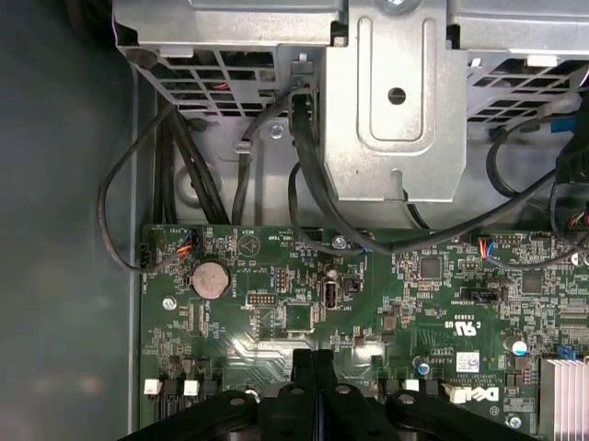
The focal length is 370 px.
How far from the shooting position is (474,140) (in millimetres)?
220

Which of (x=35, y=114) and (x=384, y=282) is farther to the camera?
(x=384, y=282)

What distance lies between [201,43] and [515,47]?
110mm

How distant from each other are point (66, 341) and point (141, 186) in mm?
92

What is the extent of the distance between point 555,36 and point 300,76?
9.1cm

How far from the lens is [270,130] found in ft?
0.705

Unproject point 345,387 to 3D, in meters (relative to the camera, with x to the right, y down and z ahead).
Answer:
(0.017, 0.052, 0.115)

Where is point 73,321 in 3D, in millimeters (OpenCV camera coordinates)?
(-87, 39, 144)

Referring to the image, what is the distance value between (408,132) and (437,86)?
0.062 feet

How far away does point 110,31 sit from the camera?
0.148m

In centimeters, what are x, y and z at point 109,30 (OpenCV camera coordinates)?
(-7.4, -7.9, 14.7)

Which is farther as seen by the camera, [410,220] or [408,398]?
[410,220]

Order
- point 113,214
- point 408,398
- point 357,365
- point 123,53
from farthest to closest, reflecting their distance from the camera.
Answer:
point 357,365, point 113,214, point 123,53, point 408,398

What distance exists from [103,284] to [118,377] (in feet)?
0.172

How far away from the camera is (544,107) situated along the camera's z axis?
0.179m

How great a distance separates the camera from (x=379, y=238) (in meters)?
0.204

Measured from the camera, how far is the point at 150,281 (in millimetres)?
204

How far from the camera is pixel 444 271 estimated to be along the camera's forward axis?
0.671ft

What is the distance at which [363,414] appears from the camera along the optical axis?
94 millimetres

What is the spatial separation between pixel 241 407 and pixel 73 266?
0.089 metres

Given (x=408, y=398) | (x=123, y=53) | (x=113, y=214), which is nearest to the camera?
(x=408, y=398)

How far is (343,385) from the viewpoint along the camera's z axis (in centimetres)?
11.6
